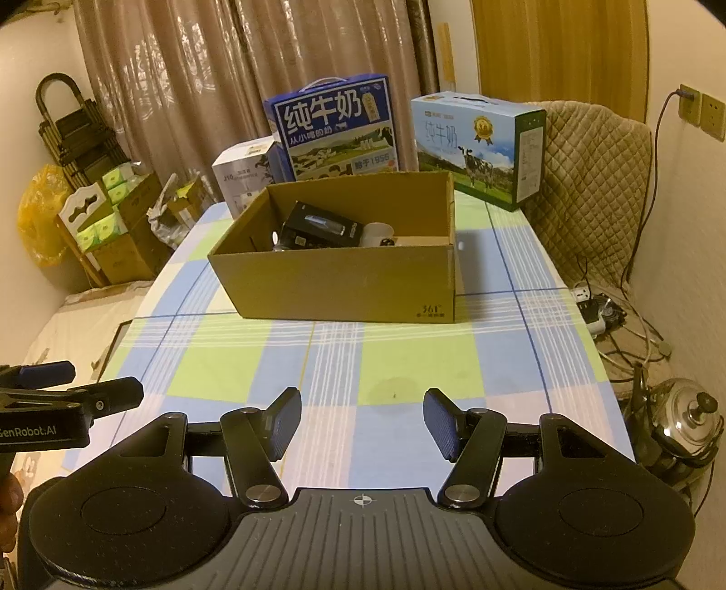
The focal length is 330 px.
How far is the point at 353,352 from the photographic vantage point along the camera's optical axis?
0.437 meters

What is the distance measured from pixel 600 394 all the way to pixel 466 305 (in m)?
0.220

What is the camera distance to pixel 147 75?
1181 millimetres

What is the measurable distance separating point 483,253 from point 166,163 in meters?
1.836

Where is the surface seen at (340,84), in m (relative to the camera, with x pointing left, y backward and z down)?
(0.038, -0.498, -0.403)

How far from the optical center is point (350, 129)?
559mm

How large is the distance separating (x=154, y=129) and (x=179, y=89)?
0.947ft

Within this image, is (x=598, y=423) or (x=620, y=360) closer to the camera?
(x=598, y=423)

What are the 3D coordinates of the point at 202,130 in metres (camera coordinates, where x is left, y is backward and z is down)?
(0.846, -1.463, -0.967)

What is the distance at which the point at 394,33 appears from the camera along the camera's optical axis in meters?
1.062

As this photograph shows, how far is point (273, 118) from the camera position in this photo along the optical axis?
501 mm

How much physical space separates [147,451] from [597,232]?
101.1 cm

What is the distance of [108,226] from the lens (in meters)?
1.008

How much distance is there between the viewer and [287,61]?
1225 millimetres

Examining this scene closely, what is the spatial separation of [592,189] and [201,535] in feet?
3.133

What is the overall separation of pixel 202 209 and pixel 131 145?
0.986 meters

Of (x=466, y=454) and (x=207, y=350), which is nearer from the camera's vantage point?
(x=466, y=454)

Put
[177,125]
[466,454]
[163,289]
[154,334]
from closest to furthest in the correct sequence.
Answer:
[466,454] < [154,334] < [163,289] < [177,125]

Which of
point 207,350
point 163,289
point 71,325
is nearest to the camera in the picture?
point 207,350

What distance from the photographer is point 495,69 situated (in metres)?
0.575

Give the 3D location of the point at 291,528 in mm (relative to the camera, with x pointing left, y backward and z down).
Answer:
(12, -47, 36)

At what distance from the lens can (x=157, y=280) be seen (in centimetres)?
66.1

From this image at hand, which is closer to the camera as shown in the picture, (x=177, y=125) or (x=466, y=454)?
(x=466, y=454)
